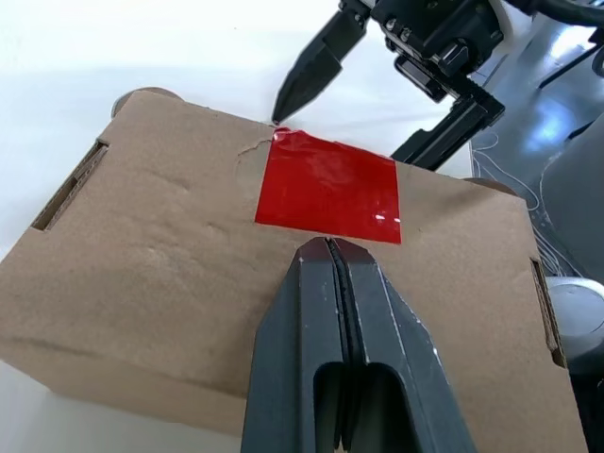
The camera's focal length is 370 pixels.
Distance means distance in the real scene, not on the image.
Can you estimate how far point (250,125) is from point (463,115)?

Between point (463,115) and point (250,125), the distance is 9.6 cm.

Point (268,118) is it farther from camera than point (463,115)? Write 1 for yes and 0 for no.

1

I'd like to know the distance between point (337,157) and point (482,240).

From point (337,157) to point (482,240) it is 5.7 cm.

